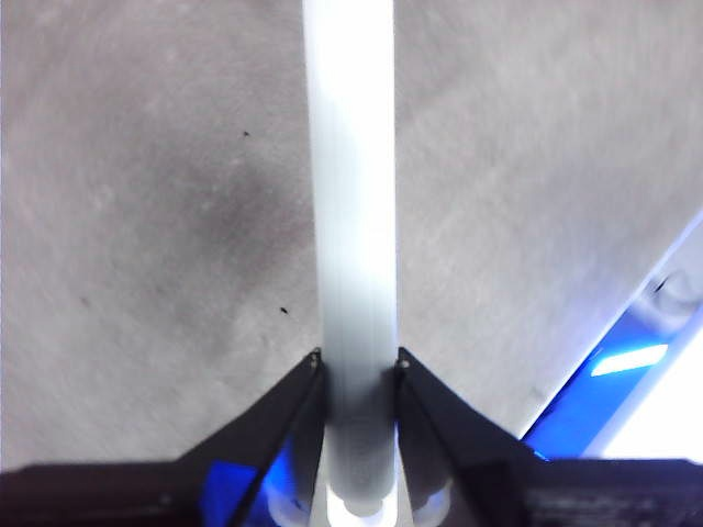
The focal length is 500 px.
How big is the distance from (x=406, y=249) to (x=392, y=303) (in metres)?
0.20

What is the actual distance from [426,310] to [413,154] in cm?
10.2

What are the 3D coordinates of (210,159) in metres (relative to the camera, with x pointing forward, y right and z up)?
(0.326, -0.098, 0.068)

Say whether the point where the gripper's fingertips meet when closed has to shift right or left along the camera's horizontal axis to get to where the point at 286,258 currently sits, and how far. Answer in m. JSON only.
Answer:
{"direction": "left", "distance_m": 0.046}

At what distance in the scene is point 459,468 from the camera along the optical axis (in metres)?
0.08

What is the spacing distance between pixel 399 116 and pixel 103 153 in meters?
0.20

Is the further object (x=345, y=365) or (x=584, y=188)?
(x=584, y=188)

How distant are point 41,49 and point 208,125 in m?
0.13

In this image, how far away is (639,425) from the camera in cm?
29.0

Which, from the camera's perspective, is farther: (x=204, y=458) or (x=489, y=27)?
(x=489, y=27)

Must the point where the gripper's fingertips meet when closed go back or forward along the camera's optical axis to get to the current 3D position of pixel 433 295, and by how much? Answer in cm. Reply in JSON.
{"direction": "forward", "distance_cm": 17.4}

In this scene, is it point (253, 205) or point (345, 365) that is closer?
point (345, 365)

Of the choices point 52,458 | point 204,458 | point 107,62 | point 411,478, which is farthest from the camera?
point 107,62

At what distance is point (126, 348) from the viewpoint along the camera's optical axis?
302mm

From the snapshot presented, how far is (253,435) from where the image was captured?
86 mm

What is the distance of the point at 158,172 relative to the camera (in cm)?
32.5

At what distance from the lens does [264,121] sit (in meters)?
0.33

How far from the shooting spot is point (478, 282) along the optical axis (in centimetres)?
30.8

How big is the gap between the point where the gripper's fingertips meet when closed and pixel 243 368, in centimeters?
18.3

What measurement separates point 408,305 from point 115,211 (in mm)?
195

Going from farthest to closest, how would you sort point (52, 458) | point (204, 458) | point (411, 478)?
point (52, 458), point (411, 478), point (204, 458)

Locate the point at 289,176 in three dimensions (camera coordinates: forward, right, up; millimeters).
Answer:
(324, -46, 57)

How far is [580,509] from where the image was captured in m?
0.05

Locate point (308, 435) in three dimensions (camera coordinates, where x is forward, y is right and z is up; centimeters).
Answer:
(10.5, -1.1, -3.6)

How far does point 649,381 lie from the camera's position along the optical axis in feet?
0.97

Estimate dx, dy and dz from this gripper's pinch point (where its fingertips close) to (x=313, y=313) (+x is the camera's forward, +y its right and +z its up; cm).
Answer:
(17.2, -2.8, -0.3)

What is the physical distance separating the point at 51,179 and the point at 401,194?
227 millimetres
